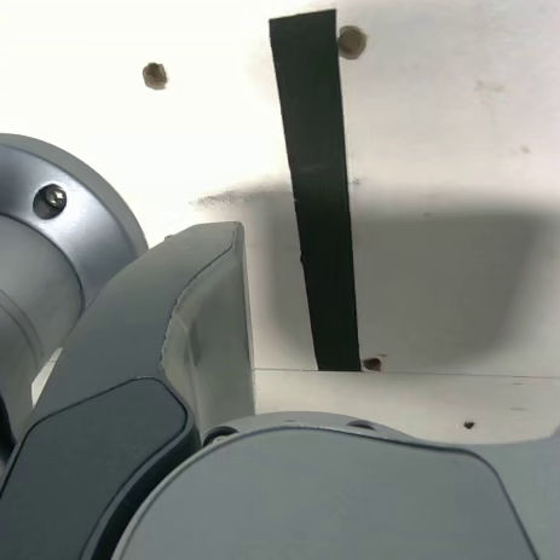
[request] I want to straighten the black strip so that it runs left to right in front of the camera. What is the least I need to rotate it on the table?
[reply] 82°.
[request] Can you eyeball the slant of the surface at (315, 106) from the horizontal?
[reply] 1°.
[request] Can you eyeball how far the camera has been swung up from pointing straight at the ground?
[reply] 37°.
